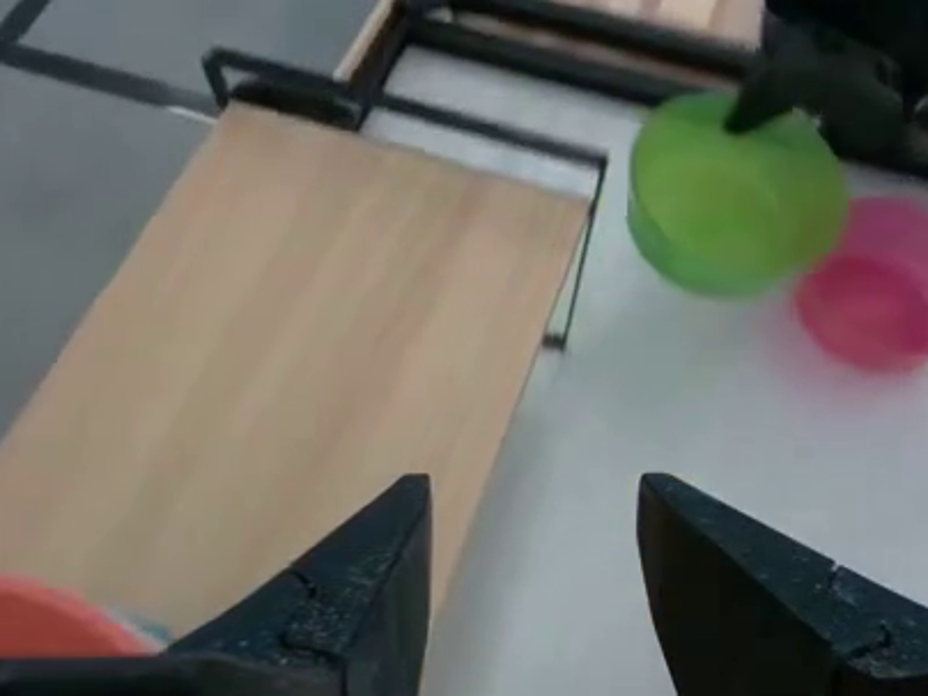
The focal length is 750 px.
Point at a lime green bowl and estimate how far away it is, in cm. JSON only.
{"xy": [740, 198], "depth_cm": 42.2}
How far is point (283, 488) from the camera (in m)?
0.30
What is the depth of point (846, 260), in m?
0.52
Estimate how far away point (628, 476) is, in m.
0.46
